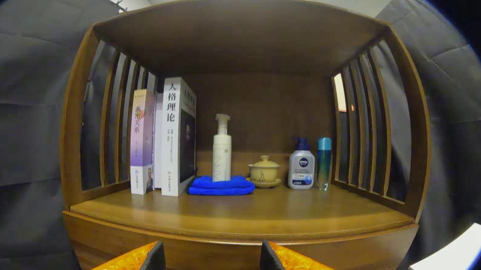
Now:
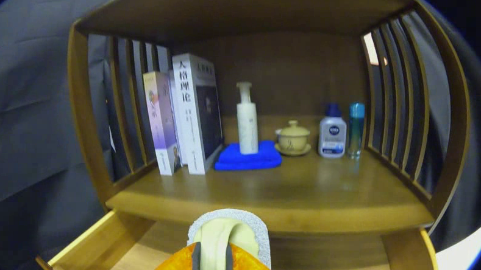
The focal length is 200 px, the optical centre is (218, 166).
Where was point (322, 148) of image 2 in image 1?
[292, 180]
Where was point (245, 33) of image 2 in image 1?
[229, 73]
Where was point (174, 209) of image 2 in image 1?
[142, 218]
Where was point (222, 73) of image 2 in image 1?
[203, 107]
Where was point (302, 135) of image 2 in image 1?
[273, 167]
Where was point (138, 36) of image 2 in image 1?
[137, 55]
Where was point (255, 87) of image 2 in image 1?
[232, 122]
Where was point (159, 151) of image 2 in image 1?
[134, 168]
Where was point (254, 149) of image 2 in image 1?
[227, 178]
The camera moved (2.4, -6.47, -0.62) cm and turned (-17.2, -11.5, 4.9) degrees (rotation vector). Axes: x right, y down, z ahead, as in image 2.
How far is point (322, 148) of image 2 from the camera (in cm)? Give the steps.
In image 1: (292, 180)
Lens distortion: too large to triangulate
Depth ≈ 39.8 cm
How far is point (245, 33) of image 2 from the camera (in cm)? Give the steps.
In image 1: (229, 73)
Lens distortion: too large to triangulate
Depth ≈ 40.6 cm
